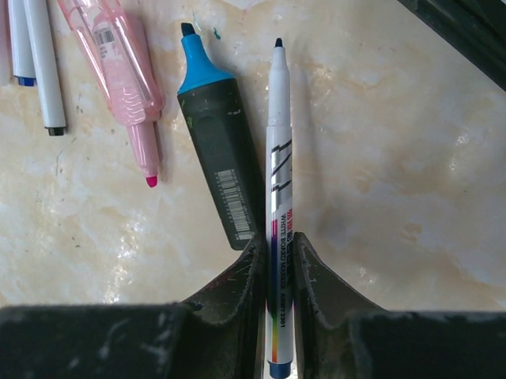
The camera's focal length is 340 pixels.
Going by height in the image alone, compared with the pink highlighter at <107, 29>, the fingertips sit lower.
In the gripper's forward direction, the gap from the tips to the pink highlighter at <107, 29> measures 6.5 cm.
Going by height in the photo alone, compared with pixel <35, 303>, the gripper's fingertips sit higher.
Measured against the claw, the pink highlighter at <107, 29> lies left.
